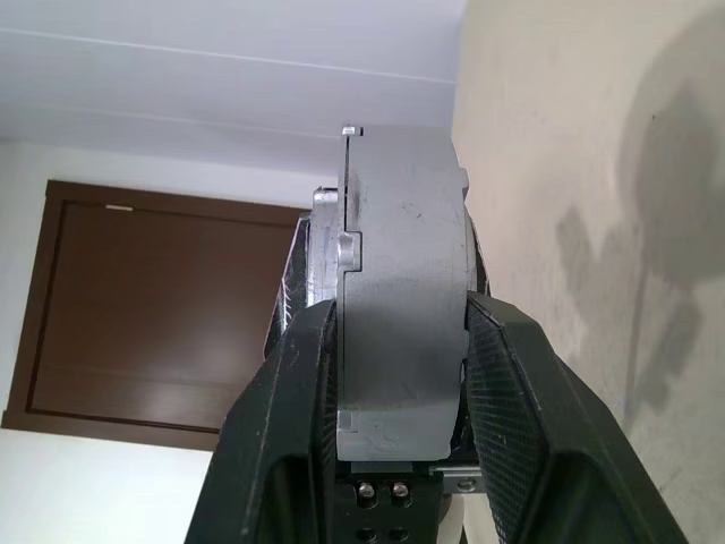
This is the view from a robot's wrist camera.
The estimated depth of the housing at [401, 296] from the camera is 0.090 m.
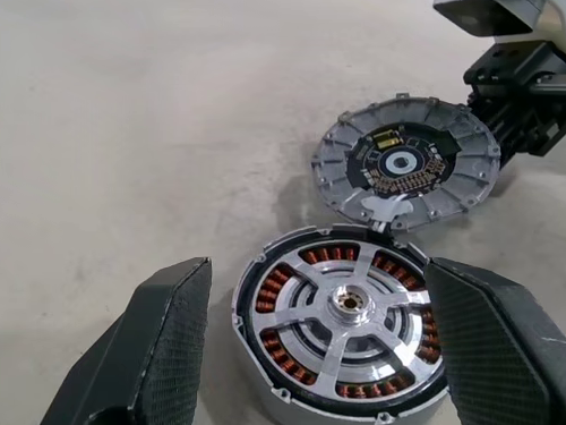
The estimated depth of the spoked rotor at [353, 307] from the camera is 0.166 m.
